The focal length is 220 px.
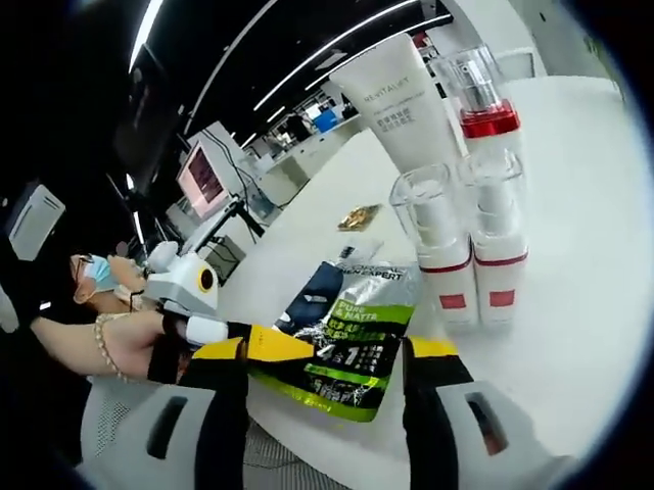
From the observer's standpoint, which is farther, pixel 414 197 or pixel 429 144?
pixel 429 144

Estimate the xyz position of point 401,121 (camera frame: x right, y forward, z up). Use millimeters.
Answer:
(47, 110, 76)

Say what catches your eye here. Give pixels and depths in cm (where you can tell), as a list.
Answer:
- red-collared pump bottle [478,92]: 6.9 cm
- tabletop [598,255]
- white tube [401,97]: 9.9 cm

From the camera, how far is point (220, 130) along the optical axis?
3.818m

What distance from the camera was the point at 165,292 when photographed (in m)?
0.160

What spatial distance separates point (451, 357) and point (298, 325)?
5.30 inches

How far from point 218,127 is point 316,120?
2.682 m

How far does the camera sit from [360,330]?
0.490ft

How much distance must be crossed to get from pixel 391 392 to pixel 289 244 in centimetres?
36.8

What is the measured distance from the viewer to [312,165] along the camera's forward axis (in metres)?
2.911

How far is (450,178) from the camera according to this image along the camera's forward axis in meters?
0.073

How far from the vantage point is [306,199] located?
639 millimetres

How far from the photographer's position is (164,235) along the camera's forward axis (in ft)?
3.743

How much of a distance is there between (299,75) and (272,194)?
3.480 meters

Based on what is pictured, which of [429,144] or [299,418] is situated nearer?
[429,144]

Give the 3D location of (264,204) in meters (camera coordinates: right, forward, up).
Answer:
(-1.104, 3.842, 0.766)

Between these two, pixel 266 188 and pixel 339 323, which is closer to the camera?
pixel 339 323

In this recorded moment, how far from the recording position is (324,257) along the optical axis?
1.096ft
